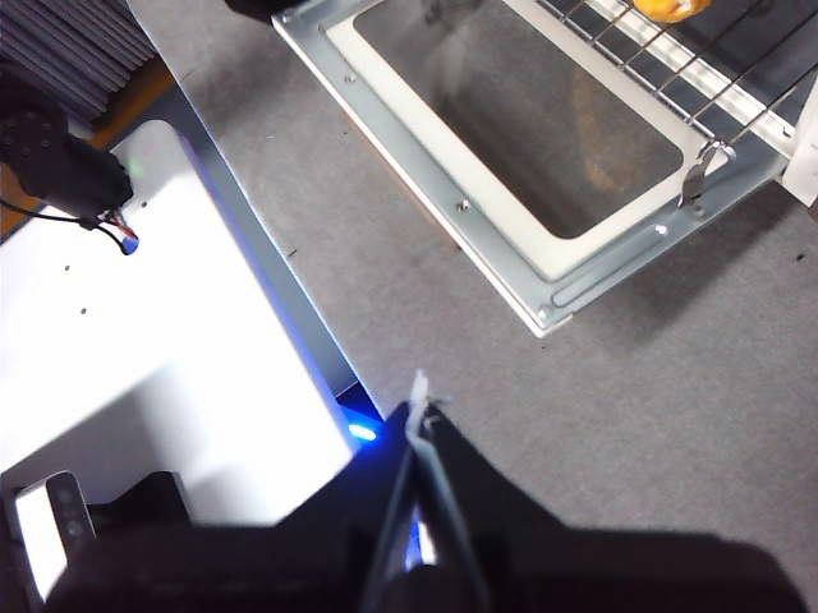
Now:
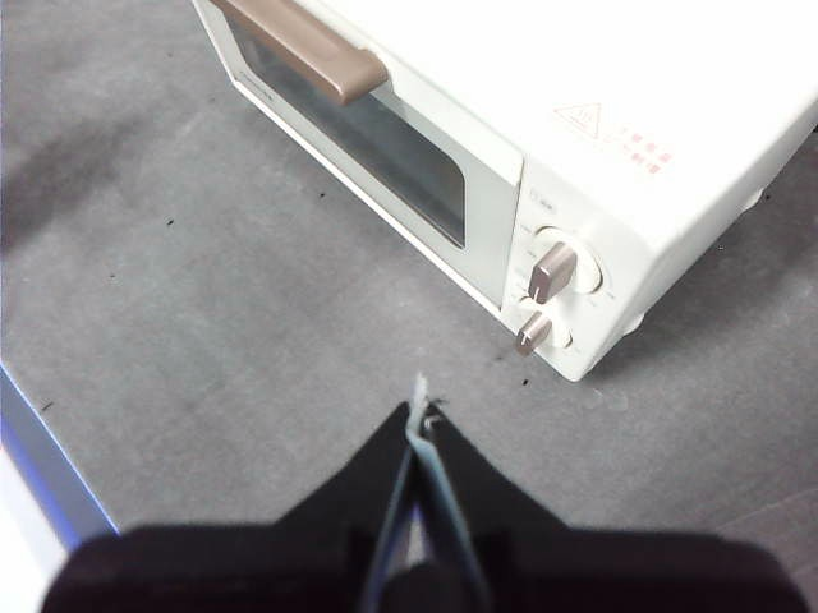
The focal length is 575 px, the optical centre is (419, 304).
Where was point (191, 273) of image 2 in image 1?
hidden
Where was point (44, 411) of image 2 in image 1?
[290, 257]
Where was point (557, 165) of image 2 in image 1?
out of view
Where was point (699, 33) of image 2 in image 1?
out of view
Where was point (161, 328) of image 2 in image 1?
[389, 185]
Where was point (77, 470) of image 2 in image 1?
[318, 311]
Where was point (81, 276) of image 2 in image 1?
[317, 133]
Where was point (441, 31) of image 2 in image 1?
out of view
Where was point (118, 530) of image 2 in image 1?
[353, 366]
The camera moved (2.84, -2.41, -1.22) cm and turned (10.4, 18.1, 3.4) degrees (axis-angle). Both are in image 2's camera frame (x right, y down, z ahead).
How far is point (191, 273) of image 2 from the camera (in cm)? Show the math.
Match in image 1: hidden, so can't triangulate
Depth ≈ 43.6 cm
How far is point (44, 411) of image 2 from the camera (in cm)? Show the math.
Match in image 1: (290, 257)
Lens distortion: small
Corrected for the turn = (290, 257) rotated by (-10.4, -18.1, -3.4) degrees = (76, 378)
Shift in y = 378 − 411 = -33 px
Pixels from centre = 378 − 304 = 74 px
Depth = (focal length × move down − pixels from centre × move ahead) / shift = (575 × (-2.41) − 74 × (-1.22)) / (-33) = (-1385.75 − (-90.28)) / (-33) = -1295.47 / (-33) = 39.3 cm
